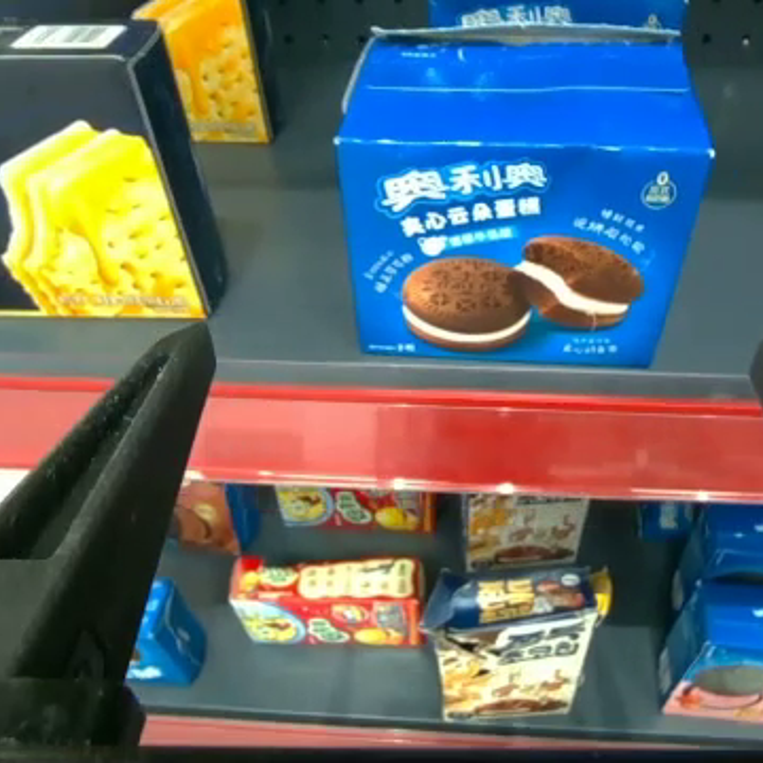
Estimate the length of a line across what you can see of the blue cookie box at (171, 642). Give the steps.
Actual size ≈ 7.4 cm
Edges: (160, 683), (184, 598)
Size in the image = sqrt((184 - 160)^2 + (683 - 598)^2) = 88 px
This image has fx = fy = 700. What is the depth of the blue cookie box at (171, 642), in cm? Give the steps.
Distance = focal length * actual size / size in the image = 700 * 7.4 / 88 = 58.9 cm
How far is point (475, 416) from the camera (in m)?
0.258
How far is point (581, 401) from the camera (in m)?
0.255
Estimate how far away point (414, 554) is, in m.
0.659
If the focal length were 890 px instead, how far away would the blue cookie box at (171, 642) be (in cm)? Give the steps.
Distance = focal length * actual size / size in the image = 890 * 7.4 / 88 = 74.8 cm
